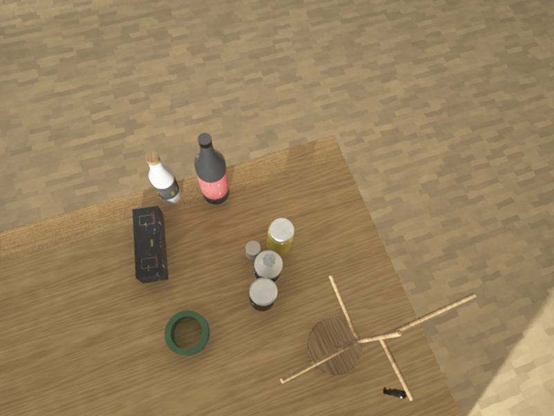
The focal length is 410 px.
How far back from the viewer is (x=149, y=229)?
1.048 meters

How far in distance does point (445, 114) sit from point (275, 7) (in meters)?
1.146

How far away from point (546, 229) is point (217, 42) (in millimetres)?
1956

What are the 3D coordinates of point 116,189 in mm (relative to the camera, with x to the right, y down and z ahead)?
(-760, -87, 1931)

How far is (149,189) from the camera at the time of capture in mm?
1164

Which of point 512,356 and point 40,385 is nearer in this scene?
point 40,385

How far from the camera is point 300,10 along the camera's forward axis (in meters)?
2.389

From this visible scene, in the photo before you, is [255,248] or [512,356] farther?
[512,356]

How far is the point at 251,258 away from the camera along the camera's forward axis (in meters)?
1.097

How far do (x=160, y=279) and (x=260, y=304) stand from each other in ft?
0.956

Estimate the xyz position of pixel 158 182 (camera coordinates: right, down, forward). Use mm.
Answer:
(-294, -63, 1016)

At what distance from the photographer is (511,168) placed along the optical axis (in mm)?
2095

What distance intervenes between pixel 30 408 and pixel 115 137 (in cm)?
137.0

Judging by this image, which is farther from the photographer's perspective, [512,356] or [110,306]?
[512,356]

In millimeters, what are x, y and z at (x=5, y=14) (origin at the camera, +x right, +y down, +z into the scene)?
(-1501, -1068, 2257)

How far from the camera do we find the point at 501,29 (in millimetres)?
2426

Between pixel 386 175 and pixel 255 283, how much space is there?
1.274 metres

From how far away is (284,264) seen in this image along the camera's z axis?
3.639 feet

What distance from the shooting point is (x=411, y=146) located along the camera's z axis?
2.106 metres

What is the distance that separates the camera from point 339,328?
1044 millimetres

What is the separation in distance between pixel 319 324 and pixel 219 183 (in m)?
0.441
